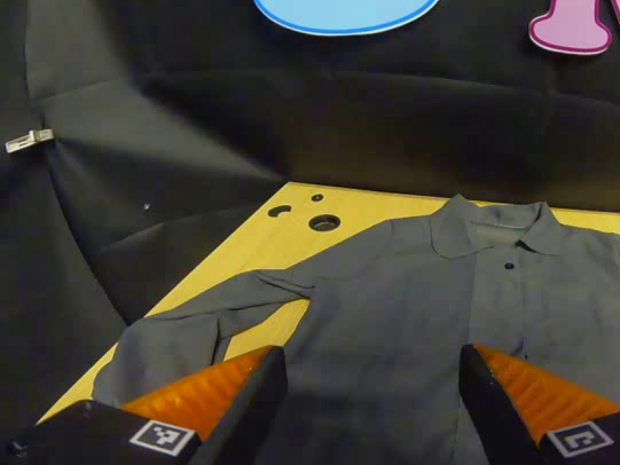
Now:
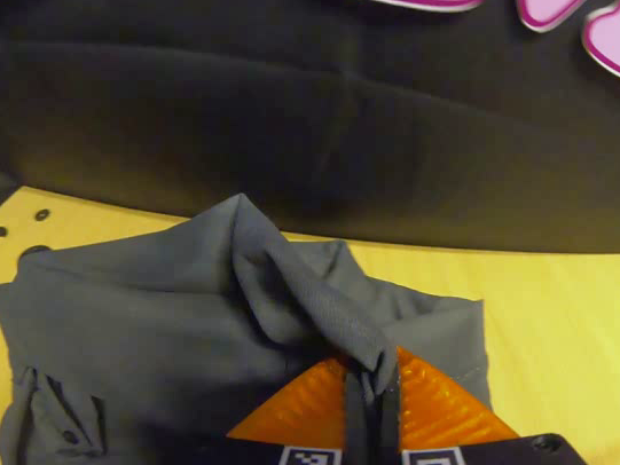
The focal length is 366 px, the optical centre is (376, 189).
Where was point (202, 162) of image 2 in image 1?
[462, 148]
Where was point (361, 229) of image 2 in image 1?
[552, 198]
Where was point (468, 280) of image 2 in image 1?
out of view
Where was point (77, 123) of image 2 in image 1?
[373, 125]
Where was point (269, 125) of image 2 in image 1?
[508, 122]
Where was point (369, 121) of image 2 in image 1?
[563, 117]
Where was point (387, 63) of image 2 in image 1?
[570, 83]
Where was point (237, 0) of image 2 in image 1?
[491, 53]
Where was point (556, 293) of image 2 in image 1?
out of view
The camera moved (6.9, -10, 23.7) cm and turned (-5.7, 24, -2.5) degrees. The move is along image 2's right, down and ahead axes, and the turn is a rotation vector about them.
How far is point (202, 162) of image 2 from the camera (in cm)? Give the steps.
Same point in image 1: (462, 148)
Lens distortion: too large to triangulate
Depth ≈ 32.5 cm
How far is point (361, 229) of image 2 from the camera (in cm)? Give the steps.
Same point in image 1: (552, 198)
Lens distortion: too large to triangulate
Depth ≈ 43.0 cm
